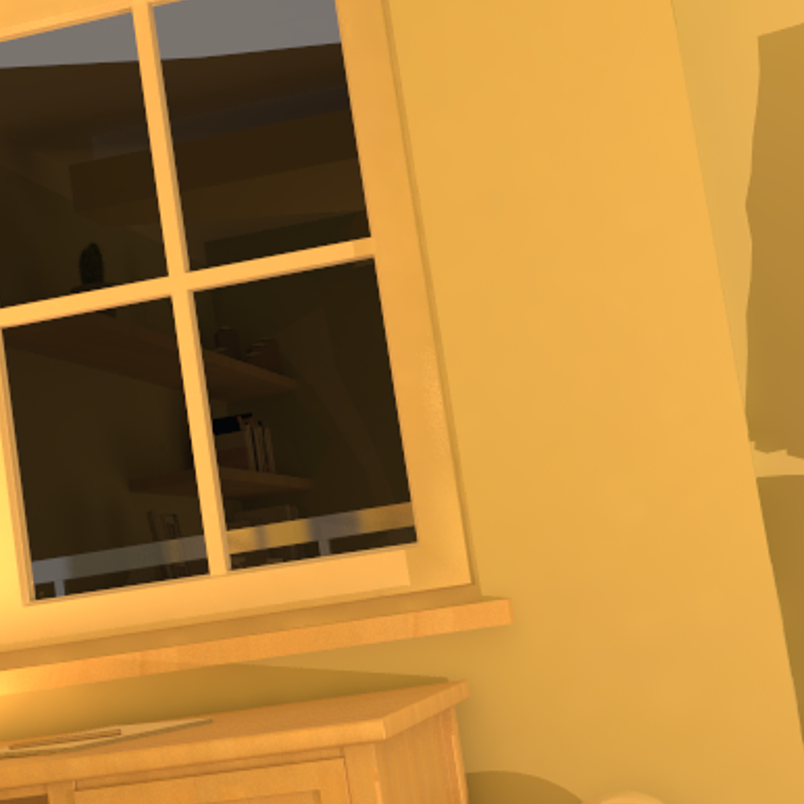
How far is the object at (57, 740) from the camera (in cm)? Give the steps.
Opposite edges: (5, 752), (123, 732)
True size ≈ 17.4 cm
Size in the image = √((123 − 5)² + (752 − 732)²) = 120 px
Focal length ≈ 1850 px
Depth = focal length × true size / size in the image = 1850 × 17.4 / 120 = 268.2 cm
